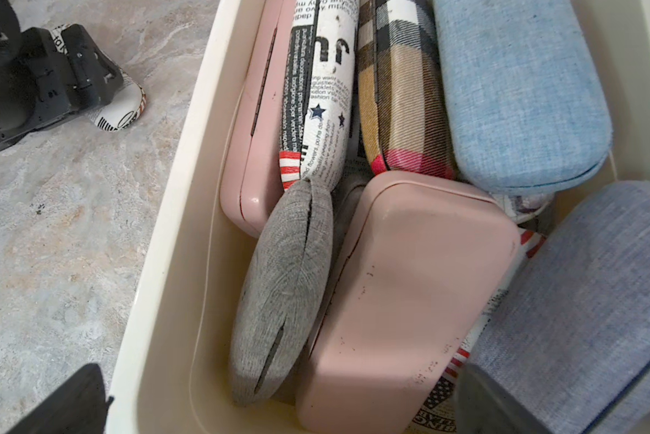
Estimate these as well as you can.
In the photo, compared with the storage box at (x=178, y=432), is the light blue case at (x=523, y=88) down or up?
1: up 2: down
1
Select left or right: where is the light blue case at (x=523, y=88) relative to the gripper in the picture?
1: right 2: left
1
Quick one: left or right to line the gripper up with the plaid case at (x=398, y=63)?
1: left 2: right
2
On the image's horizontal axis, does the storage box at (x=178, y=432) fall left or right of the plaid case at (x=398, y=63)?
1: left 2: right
1
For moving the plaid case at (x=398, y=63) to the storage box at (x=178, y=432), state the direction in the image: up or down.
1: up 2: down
2
